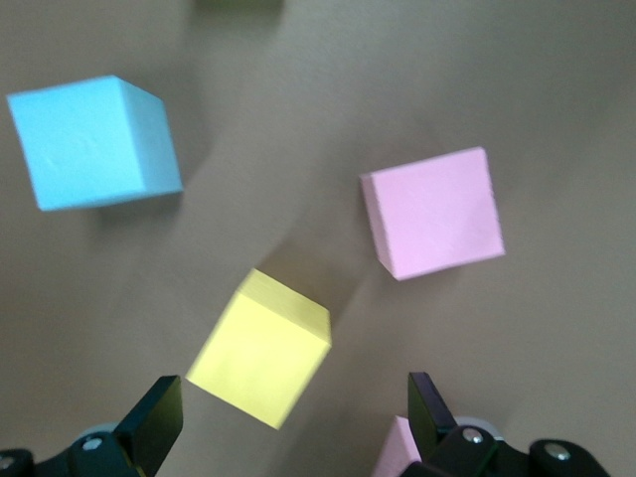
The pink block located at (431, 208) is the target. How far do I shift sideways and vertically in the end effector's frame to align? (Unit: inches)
Move 2.8 in to the right and 2.8 in up.
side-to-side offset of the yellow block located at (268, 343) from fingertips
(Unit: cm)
About 1.7 cm to the left, I think.
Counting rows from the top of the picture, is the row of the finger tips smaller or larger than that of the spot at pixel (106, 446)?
The row number is smaller for the finger tips.
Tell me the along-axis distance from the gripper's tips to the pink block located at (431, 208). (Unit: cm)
5.2 cm or so.
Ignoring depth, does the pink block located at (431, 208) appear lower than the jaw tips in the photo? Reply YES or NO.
NO.
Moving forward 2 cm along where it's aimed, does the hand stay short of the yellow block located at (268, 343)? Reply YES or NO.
YES
